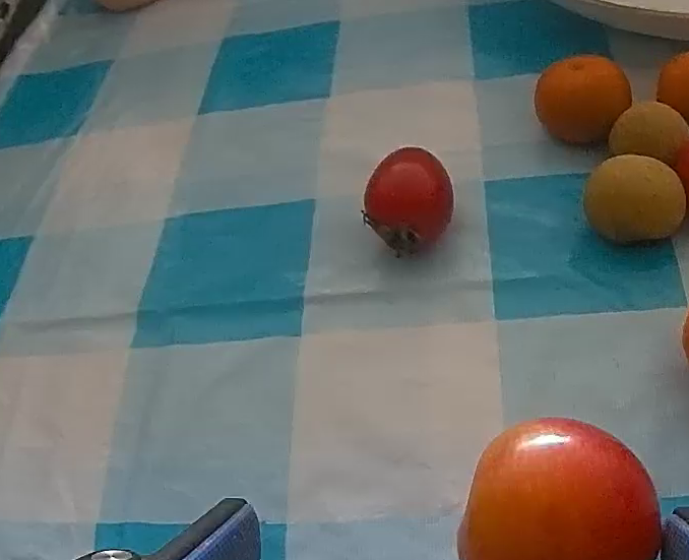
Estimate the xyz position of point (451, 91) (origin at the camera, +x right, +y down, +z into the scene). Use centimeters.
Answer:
(3.9, -7.2, 28.2)

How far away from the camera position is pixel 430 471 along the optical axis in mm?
187

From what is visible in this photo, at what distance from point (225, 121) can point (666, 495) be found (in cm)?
21.6

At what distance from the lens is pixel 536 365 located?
20.0cm

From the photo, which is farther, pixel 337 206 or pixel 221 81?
pixel 221 81

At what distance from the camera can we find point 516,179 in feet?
0.804

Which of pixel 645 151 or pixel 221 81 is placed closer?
pixel 645 151

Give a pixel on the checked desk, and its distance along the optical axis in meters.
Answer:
(285, 369), 0.217 meters

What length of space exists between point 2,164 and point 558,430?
27.2cm

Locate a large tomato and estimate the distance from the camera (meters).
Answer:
[559,518], 0.133 meters

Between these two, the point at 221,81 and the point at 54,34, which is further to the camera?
the point at 54,34

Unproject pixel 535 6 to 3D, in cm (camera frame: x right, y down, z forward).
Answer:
(7.9, -12.0, 30.9)

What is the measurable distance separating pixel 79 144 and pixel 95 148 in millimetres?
10

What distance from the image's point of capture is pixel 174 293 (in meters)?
0.245

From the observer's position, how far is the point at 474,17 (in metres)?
0.312

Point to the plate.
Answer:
(681, 3)

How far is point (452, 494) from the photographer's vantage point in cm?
18.2

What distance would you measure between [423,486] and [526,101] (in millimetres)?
152

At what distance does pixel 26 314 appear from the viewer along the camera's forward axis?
0.830 ft

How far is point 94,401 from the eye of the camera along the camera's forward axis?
22.3 cm
